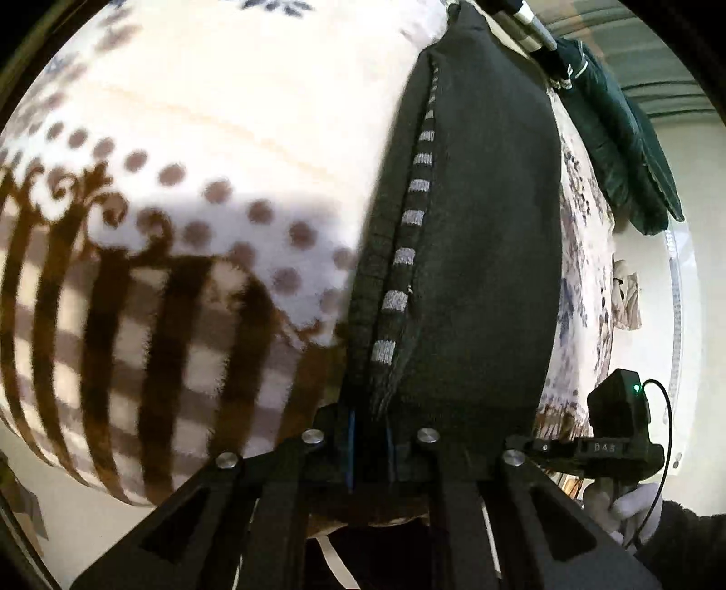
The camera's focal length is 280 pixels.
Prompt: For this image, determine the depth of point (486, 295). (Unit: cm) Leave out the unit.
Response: 17.9

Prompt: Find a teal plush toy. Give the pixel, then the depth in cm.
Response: teal plush toy not found

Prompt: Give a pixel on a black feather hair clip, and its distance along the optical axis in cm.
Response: not visible

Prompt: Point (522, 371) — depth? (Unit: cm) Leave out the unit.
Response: 19.3

